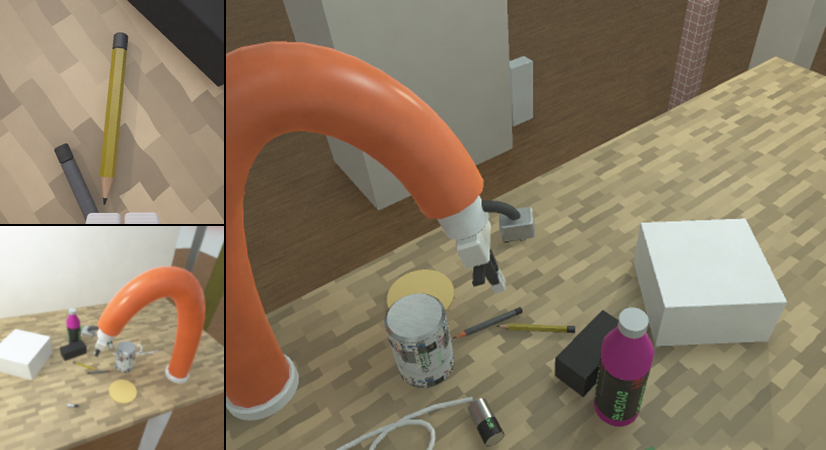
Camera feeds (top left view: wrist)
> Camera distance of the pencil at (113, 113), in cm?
around 17.2 cm
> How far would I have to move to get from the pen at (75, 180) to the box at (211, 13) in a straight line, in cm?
around 12.5 cm
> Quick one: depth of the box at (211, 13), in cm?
around 14.8 cm
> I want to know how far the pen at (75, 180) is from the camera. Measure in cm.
around 16.5 cm
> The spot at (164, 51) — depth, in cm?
around 18.9 cm
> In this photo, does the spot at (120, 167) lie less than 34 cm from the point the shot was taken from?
yes
